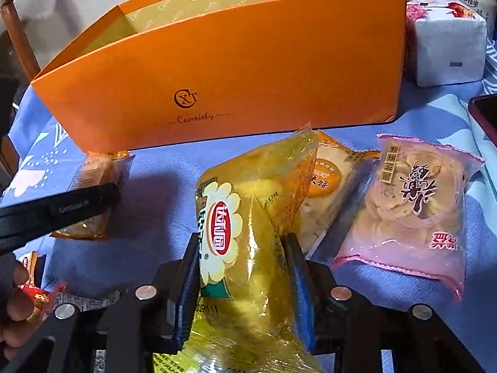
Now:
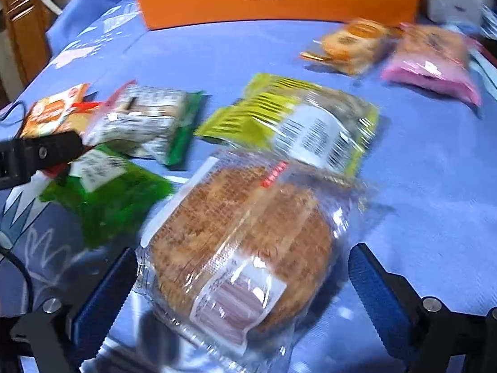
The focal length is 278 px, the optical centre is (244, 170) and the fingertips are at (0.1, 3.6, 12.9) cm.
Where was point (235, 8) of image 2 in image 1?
[164, 132]
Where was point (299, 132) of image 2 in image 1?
out of view
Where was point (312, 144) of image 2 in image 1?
out of view
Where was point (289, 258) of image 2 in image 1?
out of view
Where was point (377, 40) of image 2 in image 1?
[334, 195]
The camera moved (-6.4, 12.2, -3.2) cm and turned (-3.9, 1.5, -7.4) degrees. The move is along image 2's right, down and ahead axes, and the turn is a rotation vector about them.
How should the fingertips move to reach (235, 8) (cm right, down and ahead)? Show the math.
In image 1: (164, 132)
Lens distortion: too large to triangulate
Estimated depth ≈ 27.7 cm
Right of the camera ≈ -1.1 cm
Down from the camera ≈ -18.4 cm
From the fingertips = (right, down, depth) - fingertips = (-1.1, -18.4, 27.7) - (0.1, 3.6, 12.9) = (-1.2, -22.0, 14.8) cm
Would closing now pinch that exact spot? no
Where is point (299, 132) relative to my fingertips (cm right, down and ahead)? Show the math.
In image 1: out of view, so can't triangulate
Estimated depth ≈ 13.9 cm
Right of the camera = (x - centre x) · depth / focal length = (299 - 244) · 13.9 / 278 = 2.8 cm
Down from the camera = (y - centre y) · depth / focal length = (132 - 170) · 13.9 / 278 = -1.9 cm
From the fingertips = (right, down, depth) - fingertips = (2.8, -1.9, 13.9) - (0.1, 3.6, 12.9) = (2.7, -5.5, 1.0) cm
Would closing now pinch that exact spot? no
